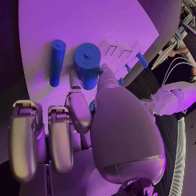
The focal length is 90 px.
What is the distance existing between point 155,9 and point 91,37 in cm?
16.8

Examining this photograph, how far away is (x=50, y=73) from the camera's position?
0.318 ft

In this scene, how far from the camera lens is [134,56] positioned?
25.0 cm

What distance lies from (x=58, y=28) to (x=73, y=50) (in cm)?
3.6

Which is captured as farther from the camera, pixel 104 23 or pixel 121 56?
pixel 121 56

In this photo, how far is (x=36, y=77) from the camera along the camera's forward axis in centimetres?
9.7

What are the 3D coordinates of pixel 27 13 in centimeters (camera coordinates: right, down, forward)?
(-5.4, -5.2, 4.4)

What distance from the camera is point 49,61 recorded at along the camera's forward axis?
0.311 ft

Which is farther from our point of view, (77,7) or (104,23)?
(104,23)

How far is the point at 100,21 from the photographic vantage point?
3.81 inches

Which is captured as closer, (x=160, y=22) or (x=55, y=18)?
(x=55, y=18)

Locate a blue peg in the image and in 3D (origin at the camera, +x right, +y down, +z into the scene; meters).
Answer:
(57,63), at (-0.042, -0.029, 0.085)

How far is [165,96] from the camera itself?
32.6 centimetres

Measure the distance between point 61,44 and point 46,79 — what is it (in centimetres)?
5.3

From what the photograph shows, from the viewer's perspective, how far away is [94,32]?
4.14 inches

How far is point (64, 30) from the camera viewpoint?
0.257ft

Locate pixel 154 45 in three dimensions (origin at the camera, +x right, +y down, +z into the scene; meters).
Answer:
(0.274, -0.199, 0.351)

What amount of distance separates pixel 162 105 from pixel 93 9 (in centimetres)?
38.9
